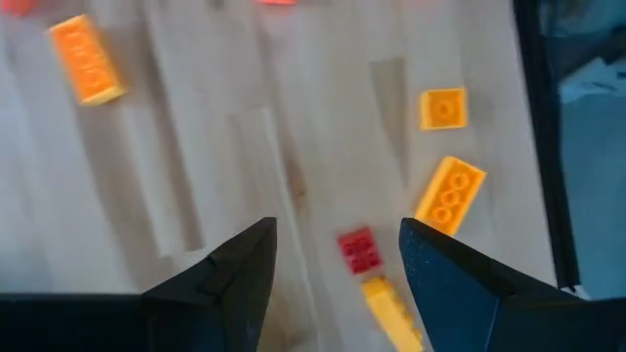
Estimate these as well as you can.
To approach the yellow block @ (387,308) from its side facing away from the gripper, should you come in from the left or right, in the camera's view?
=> Right.
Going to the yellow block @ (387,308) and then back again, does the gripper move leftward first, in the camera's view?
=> No.
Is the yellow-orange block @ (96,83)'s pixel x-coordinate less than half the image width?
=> Yes.
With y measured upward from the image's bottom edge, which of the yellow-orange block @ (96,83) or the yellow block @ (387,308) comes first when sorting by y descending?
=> The yellow-orange block.
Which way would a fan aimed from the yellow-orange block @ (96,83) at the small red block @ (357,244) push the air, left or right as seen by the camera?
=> Right.
